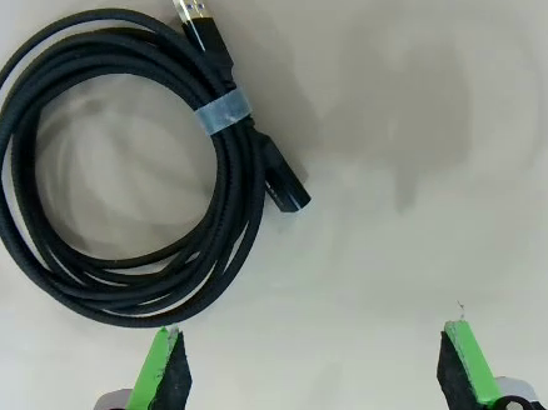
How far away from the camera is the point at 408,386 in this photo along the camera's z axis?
230 millimetres

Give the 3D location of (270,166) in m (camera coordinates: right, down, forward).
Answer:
(-0.001, -0.015, 0.175)

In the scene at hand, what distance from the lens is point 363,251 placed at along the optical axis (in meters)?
0.202

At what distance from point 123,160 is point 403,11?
0.434ft

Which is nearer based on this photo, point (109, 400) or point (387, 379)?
point (109, 400)

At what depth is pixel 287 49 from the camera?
0.571 feet

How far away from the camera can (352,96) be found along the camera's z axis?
0.592 feet

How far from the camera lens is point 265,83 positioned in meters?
0.178

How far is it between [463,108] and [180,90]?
0.118 m

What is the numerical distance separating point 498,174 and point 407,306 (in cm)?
7.8

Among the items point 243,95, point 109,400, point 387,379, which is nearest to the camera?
point 109,400

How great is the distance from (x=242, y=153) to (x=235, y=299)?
0.248 feet

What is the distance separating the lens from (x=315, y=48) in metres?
0.174

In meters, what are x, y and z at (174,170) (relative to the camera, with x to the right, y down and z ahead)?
(-0.042, -0.015, 0.189)

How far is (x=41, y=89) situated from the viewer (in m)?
0.159

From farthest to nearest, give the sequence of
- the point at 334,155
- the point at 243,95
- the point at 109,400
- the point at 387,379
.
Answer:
the point at 387,379
the point at 334,155
the point at 243,95
the point at 109,400

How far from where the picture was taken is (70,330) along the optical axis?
214mm

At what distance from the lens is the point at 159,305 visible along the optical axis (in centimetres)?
19.1

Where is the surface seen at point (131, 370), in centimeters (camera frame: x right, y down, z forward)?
(-7.6, 8.7, 22.2)

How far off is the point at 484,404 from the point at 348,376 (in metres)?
0.139

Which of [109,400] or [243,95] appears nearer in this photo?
[109,400]

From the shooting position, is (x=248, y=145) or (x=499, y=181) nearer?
(x=248, y=145)

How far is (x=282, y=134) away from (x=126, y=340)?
0.129 meters
